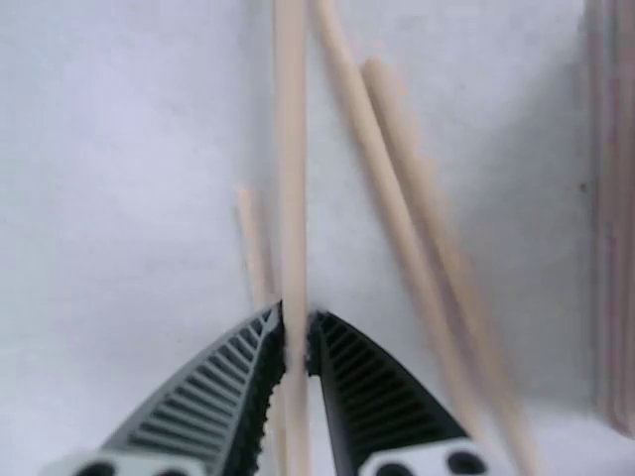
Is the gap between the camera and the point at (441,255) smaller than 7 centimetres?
no
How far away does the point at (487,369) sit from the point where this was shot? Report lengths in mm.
134 millimetres
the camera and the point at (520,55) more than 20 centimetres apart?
no
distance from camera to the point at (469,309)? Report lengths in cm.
12.8 centimetres
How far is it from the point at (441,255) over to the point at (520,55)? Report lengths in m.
0.053 metres
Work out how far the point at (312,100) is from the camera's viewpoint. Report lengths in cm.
11.4 centimetres
